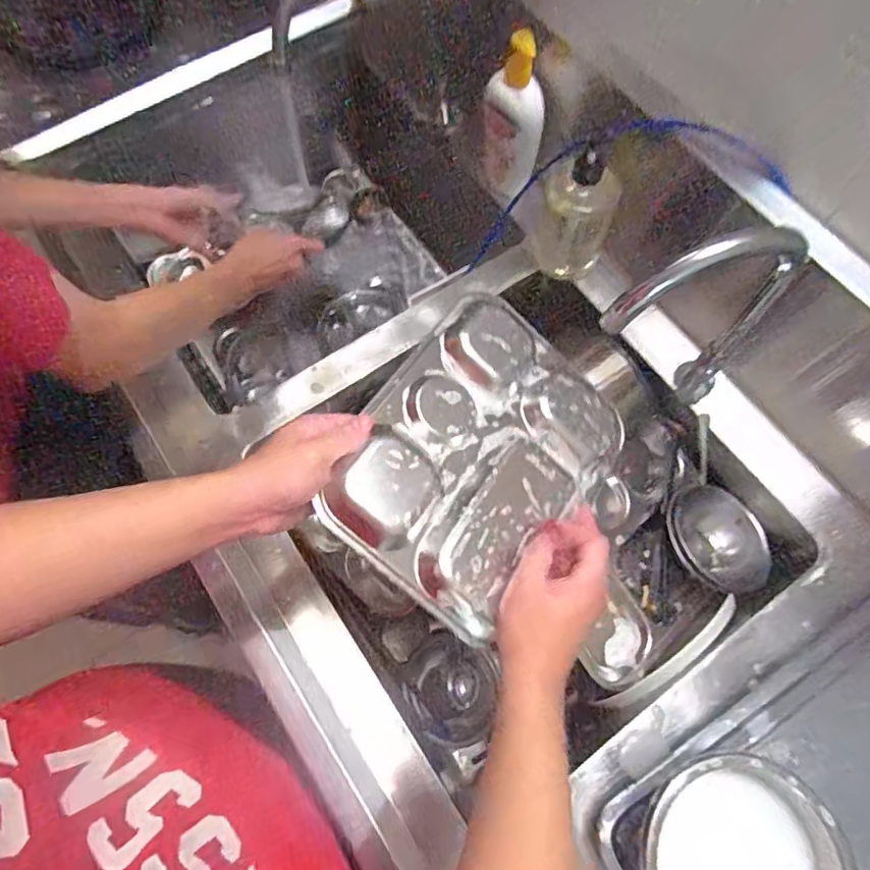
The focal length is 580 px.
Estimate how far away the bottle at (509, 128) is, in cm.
80.3
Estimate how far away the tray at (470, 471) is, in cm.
53.3
